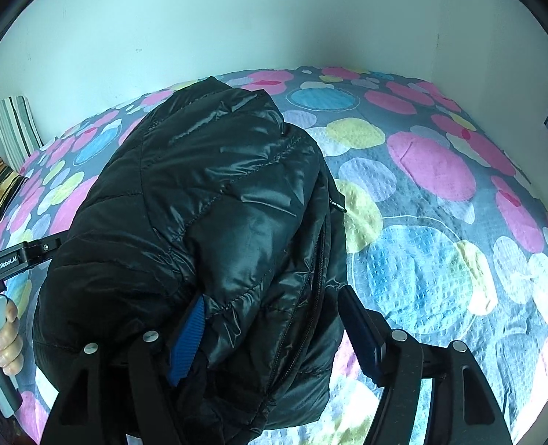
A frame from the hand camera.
Estimate how far from the lens the surface at x=348, y=96 is. Round it. Tell me briefly. Answer: The camera is 17 inches from the surface at x=348, y=96.
I want to know how far the surface at x=417, y=307 is from the camera. Round it. Tell me briefly. Answer: 6 inches, roughly.
How far does the surface at x=443, y=106 lie from the point of view of this shot? Round it. Tell me briefly. Answer: Depth: 18 inches.
If you measured straight from the surface at x=218, y=280 to the surface at x=417, y=307 with a ruler, what would you get? Round it. Tell me briefly. Answer: Close to 6 inches.
quick check: the surface at x=456, y=225 or the surface at x=291, y=119 closer to cam? Tell me briefly. Answer: The surface at x=456, y=225, it seems.
Which is at less depth: the surface at x=345, y=355 or the surface at x=218, y=280? Tell me briefly. Answer: The surface at x=218, y=280, it seems.
